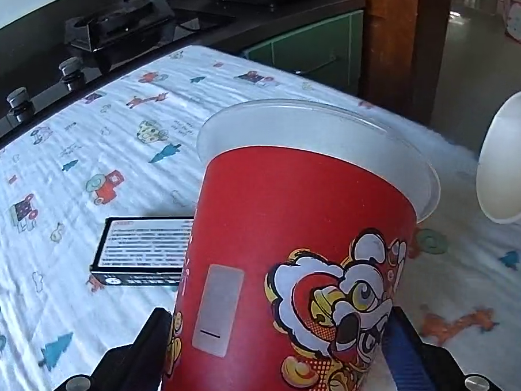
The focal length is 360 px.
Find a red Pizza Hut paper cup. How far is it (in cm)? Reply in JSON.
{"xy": [311, 201], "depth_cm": 8.9}
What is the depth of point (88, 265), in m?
0.22
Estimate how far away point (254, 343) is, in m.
0.08
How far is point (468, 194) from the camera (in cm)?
23.8
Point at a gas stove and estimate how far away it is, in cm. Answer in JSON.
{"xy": [72, 60], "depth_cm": 48.7}
